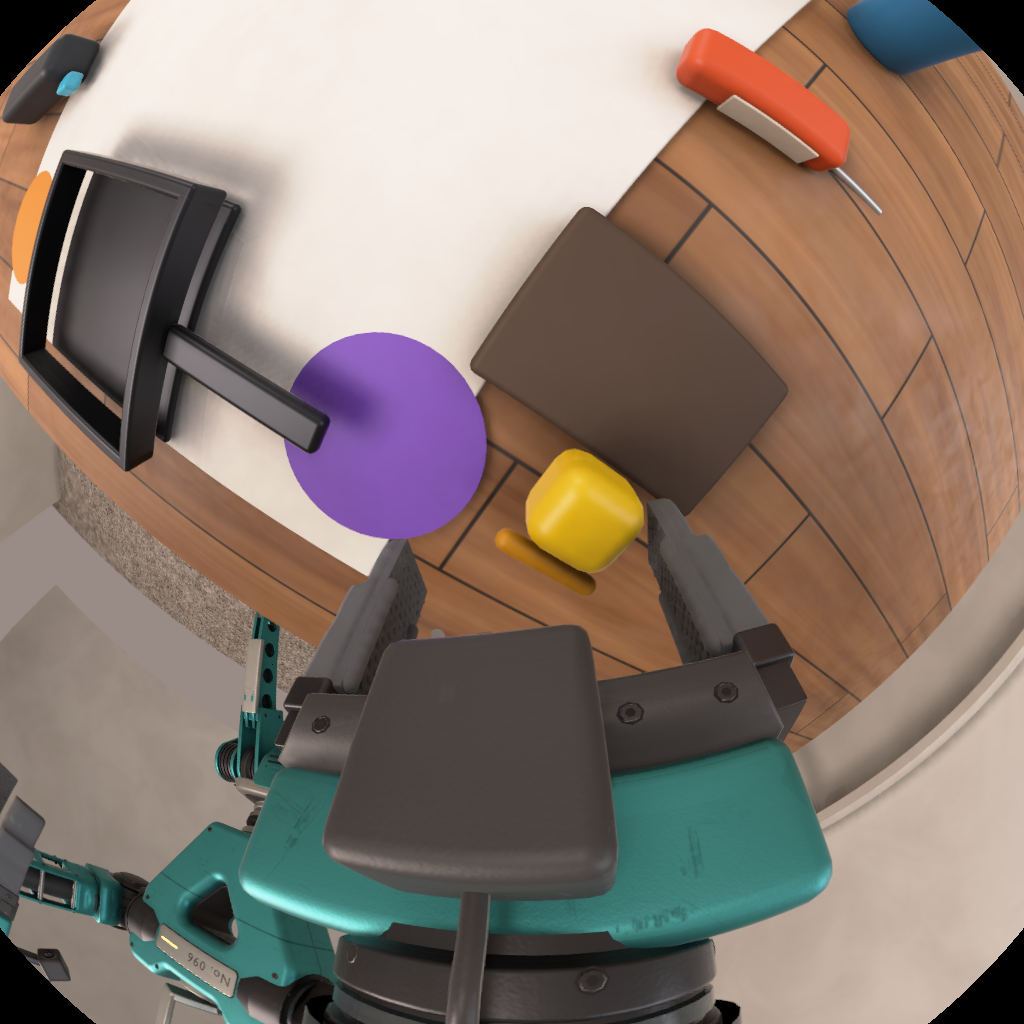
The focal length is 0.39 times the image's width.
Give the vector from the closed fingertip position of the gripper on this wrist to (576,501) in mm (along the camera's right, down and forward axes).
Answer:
(12, -18, -42)

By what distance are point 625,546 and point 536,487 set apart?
0.118ft

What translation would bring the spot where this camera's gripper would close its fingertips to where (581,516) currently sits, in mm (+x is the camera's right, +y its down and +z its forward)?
(14, -14, -40)

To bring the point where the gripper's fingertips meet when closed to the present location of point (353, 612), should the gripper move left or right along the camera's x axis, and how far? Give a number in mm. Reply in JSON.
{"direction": "left", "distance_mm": 57}

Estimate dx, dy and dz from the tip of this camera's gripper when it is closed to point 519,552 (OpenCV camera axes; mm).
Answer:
(-5, -2, -27)

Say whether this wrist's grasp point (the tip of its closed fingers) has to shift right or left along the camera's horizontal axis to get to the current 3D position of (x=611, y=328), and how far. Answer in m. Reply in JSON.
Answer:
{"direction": "right", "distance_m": 0.031}

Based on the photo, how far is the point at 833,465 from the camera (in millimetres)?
184

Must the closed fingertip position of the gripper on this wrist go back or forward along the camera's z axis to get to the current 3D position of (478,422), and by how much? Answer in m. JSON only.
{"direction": "forward", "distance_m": 0.023}

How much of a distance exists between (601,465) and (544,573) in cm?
4.1

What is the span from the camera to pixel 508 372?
147 mm

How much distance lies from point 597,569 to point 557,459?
0.039m

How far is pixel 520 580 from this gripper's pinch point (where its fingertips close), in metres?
0.073

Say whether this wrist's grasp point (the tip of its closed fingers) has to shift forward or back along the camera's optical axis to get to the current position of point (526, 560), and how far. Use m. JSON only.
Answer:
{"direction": "back", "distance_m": 0.026}

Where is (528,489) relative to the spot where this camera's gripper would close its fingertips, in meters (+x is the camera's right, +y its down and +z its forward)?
(0.001, -0.027, 0.042)

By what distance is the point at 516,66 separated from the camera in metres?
0.097

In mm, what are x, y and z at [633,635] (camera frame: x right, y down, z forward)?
(80, 82, 246)

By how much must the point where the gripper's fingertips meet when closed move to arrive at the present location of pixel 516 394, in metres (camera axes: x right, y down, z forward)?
(-0.005, -0.061, -0.006)

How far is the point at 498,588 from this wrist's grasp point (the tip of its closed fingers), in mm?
79

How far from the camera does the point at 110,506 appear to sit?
1117 mm

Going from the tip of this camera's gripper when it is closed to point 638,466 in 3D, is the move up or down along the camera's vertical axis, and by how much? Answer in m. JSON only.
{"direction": "up", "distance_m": 0.035}
